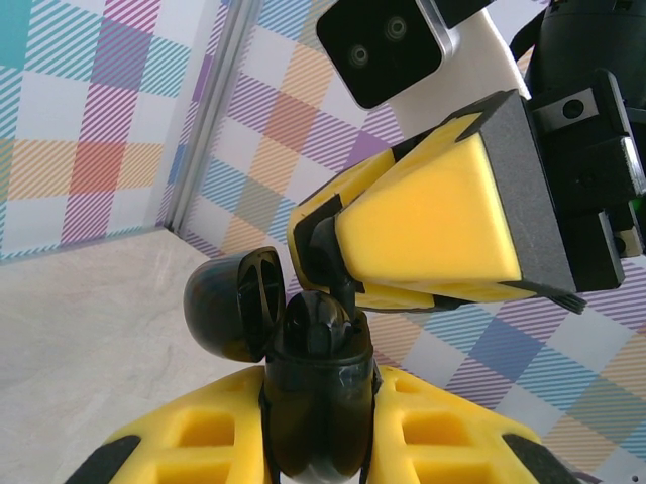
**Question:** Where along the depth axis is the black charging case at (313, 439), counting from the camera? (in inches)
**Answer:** 2.7 in.

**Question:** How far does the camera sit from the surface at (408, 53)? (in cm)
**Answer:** 14.6 cm.

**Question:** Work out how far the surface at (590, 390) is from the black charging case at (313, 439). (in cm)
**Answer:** 74.4 cm.

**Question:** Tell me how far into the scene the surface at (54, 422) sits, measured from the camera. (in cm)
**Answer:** 37.8 cm.

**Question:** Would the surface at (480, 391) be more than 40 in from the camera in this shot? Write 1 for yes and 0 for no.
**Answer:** 0

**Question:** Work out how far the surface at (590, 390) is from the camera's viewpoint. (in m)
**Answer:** 0.632 m.

